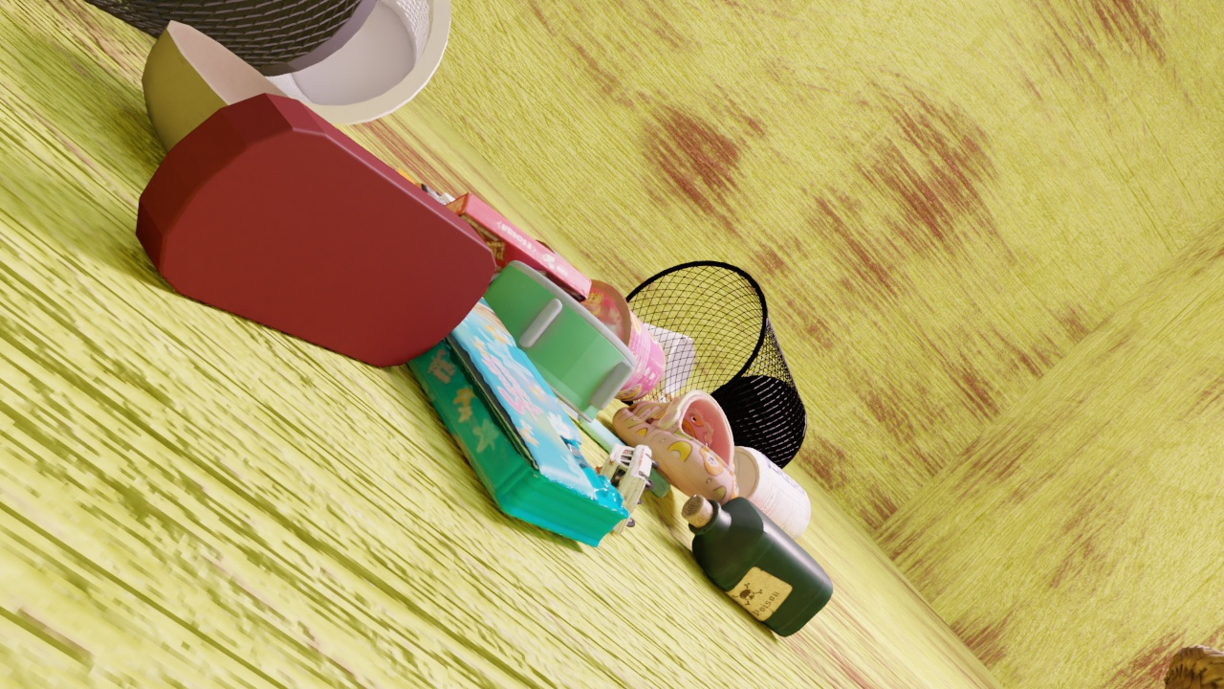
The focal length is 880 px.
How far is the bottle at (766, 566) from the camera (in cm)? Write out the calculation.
Endpoints: (686, 501), (814, 616)
Real size ≈ 13.0 cm
Size in pixels = √((814 - 686)² + (616 - 501)²) = 172 px
Distance = focal length × real size / size in pixels = 880 × 13.0 / 172 = 66.5 cm
